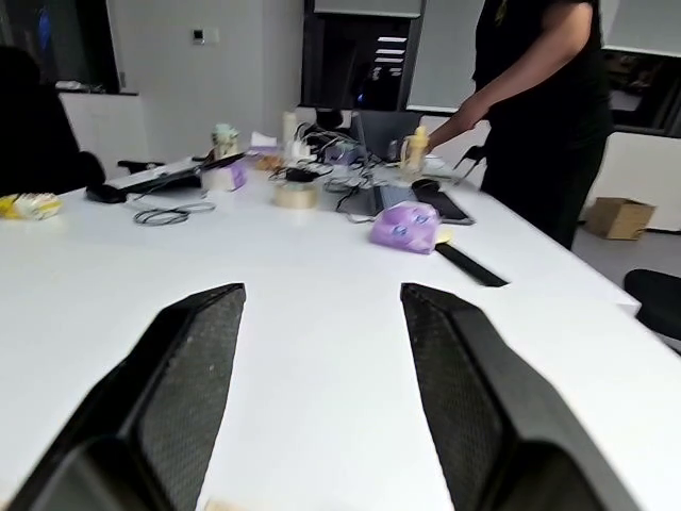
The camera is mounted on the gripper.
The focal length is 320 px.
Prompt: Quick check: how far is the point at column 475, row 102 from the point at column 17, row 267? Give it in cm. No need to be exact. Answer in JSON.
Response: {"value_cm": 113}

Prompt: Quick check: how far is the point at column 395, row 467 from the point at column 401, row 241? Give it in cm. No need to be exact. Answer in JSON.
Response: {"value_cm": 41}

Prompt: Quick check: how far is the point at column 27, row 303 from the point at column 600, row 353? Give it in cm. No need to be exact. Answer in JSON.
Response: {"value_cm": 67}

Prompt: In this image, which is closer: the point at column 356, row 340 or the point at column 401, row 241? Answer in JSON.
Response: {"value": "point at column 356, row 340"}

Prompt: distance from camera to the point at column 27, row 303? Give it in cm. No need to be exact. Answer in JSON.
Response: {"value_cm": 38}

Prompt: Is it the point at column 395, row 467 or the point at column 17, row 267 that's closer to the camera? Answer in JSON.
Response: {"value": "point at column 395, row 467"}

